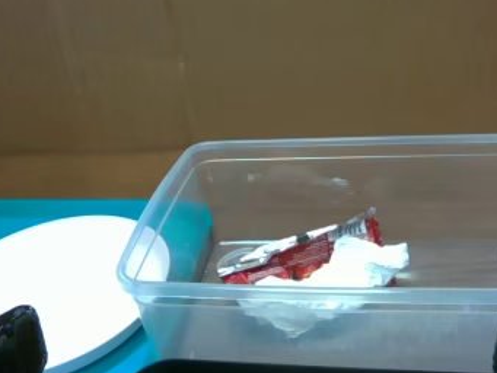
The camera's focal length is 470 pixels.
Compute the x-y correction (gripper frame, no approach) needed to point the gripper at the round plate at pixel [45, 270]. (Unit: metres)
Left by 0.195 metres, down by 0.187 metres

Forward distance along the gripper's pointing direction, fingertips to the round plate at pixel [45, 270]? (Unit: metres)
0.260 metres

